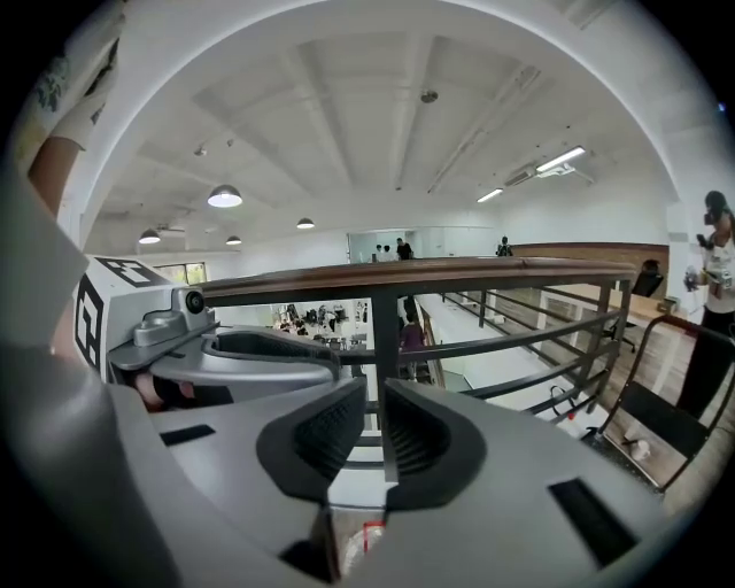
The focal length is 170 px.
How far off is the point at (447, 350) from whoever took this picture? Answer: about 0.43 metres
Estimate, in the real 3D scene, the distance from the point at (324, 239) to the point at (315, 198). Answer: about 1.56 metres
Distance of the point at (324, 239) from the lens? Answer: about 6.09 metres
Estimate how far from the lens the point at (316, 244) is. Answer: about 6.13 metres
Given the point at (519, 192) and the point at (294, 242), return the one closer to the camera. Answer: the point at (519, 192)
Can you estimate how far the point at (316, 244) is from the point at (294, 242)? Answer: about 0.87 metres
